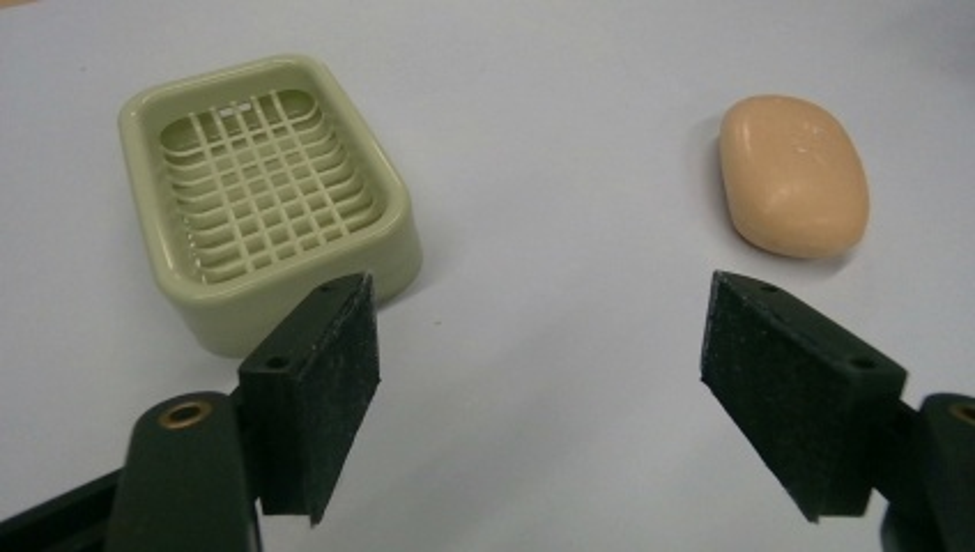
Operator: Scanning this image right to left, as in Arabic, would you reach the soap bar after or before the centre?
A. after
B. before
Robot: B.
Operator: In an upside-down mirrored copy of this picture, flipped only top to bottom, which half holds the soap bar: left or right?
A. left
B. right
Robot: B.
